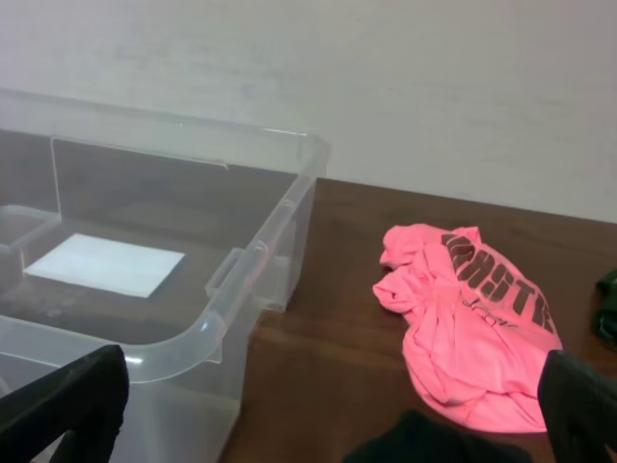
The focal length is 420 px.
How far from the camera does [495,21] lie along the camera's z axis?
18.72 inches

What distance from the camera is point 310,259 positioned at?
0.44 meters

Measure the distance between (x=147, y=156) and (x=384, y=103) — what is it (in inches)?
12.14

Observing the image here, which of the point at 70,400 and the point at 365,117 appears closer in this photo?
the point at 70,400

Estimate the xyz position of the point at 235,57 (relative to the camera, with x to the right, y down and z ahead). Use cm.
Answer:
(-9.8, -23.6, 56.9)

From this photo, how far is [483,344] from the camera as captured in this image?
285mm

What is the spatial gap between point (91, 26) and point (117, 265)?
0.40 meters

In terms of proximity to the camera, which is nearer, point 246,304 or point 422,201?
point 246,304

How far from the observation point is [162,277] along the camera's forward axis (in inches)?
15.13

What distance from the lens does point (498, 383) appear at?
0.27 m

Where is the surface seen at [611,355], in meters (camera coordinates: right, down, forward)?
(0.256, 0.105, 0.336)

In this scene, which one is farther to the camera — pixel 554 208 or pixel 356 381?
pixel 554 208

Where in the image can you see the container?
(221, 278)

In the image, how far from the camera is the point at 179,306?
13.89 inches

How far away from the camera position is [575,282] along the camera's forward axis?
42.7 centimetres

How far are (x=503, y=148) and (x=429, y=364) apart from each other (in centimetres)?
36.8

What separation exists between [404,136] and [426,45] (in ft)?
0.39

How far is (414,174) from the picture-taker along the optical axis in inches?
23.06
